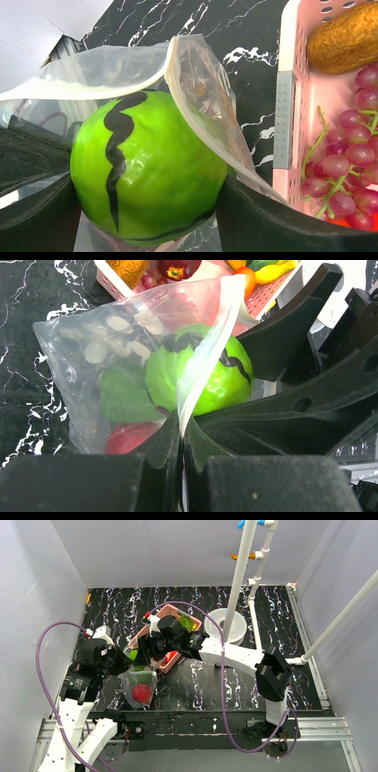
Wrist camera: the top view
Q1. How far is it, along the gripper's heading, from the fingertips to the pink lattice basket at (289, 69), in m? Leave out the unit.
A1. 0.090

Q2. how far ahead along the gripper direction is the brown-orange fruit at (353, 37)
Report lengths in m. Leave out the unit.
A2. 0.102

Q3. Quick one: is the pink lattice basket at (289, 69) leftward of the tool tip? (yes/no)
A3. No.

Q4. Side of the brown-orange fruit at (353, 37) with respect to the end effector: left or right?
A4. right

